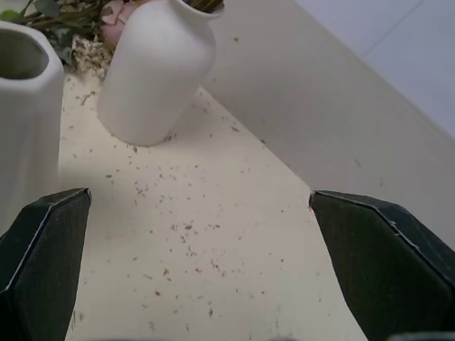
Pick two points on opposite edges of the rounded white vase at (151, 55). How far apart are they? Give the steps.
Physical span ≈ 7.1 cm
Edge pixels: (122, 37), (199, 85)
Apparent span = sqrt((199 - 122)^2 + (85 - 37)^2) = 91 px
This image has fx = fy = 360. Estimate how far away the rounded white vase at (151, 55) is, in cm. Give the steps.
Depth = focal length * physical span / apparent span = 360 * 7.1 / 91 = 28.1 cm
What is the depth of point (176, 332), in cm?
26.2
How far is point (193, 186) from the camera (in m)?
0.346
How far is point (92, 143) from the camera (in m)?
0.321
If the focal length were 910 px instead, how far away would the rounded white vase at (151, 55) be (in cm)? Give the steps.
Depth = focal length * physical span / apparent span = 910 * 7.1 / 91 = 71.0 cm
